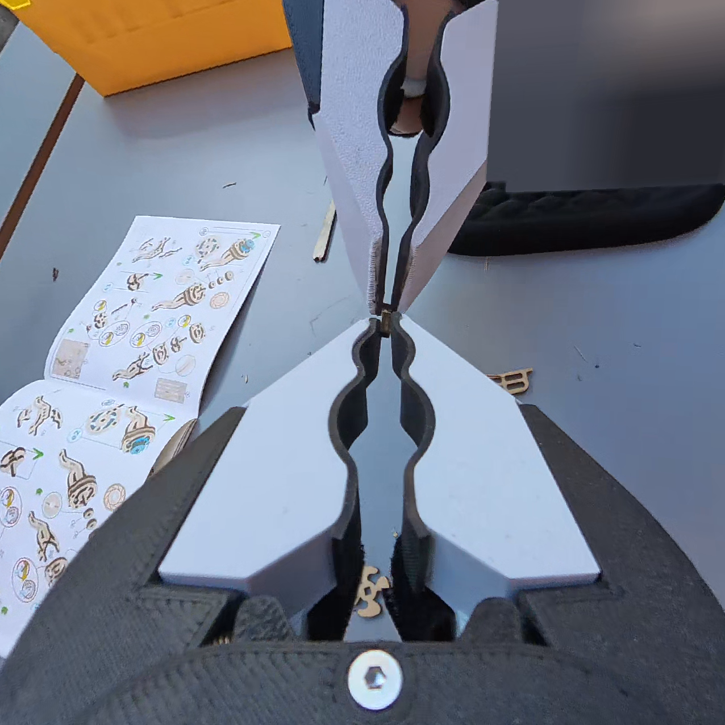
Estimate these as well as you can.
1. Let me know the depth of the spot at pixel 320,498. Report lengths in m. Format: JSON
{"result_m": 0.076}
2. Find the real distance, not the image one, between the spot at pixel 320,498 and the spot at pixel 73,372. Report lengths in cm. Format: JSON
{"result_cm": 32.8}
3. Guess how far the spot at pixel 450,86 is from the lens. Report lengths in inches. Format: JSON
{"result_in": 5.5}
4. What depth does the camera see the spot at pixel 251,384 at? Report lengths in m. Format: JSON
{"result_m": 0.294}
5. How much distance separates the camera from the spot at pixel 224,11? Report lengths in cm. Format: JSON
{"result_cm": 40.5}
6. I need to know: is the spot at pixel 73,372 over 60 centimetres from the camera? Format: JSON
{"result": false}
